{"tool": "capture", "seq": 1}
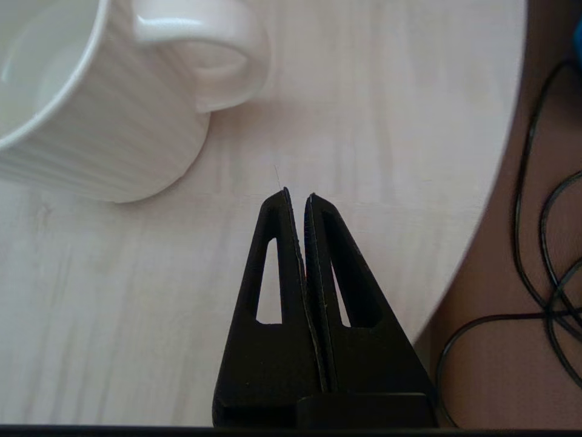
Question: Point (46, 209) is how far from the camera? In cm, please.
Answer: Point (46, 209) appears at a camera distance of 19.9 cm.

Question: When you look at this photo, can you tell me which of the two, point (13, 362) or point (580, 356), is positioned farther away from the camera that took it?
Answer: Of point (13, 362) and point (580, 356), the one sitting further away is point (580, 356).

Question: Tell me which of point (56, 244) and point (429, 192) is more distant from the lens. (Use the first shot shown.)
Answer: Of point (56, 244) and point (429, 192), the one farther from the camera is point (56, 244).

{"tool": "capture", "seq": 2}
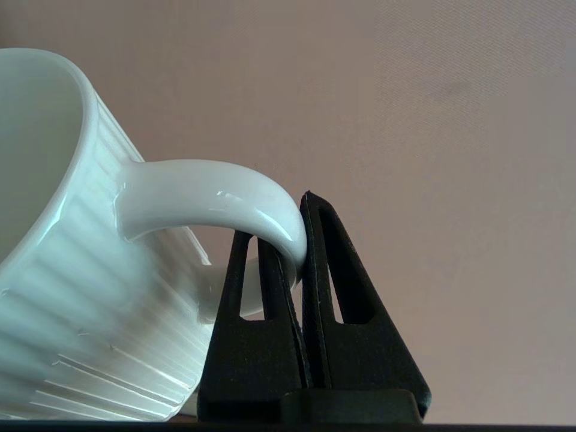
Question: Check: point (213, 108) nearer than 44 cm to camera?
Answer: yes

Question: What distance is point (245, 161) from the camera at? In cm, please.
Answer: As far as I can tell, point (245, 161) is 30.0 cm from the camera.

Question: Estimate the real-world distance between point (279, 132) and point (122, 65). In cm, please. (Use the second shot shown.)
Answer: The direct distance between point (279, 132) and point (122, 65) works out to 12.6 cm.

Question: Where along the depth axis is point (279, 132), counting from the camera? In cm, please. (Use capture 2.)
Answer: As far as I can tell, point (279, 132) is 28.7 cm from the camera.

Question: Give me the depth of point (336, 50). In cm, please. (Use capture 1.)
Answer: Point (336, 50) lies at roughly 18.2 cm from the camera.

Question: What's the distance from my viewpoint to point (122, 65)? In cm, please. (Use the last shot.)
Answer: The distance from the camera to point (122, 65) is 27.5 cm.

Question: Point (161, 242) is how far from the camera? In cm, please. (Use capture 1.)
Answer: Point (161, 242) appears at a camera distance of 18.9 cm.

